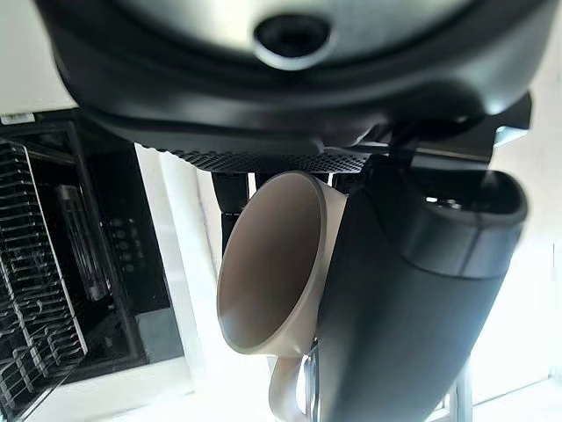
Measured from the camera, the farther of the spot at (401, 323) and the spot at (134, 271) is the spot at (134, 271).
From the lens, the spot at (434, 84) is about 48mm away.
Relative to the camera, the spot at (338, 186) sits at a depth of 148mm.
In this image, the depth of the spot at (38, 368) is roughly 528mm.
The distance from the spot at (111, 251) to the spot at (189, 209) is 192mm.
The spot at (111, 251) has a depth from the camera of 573mm.
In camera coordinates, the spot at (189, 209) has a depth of 560mm.
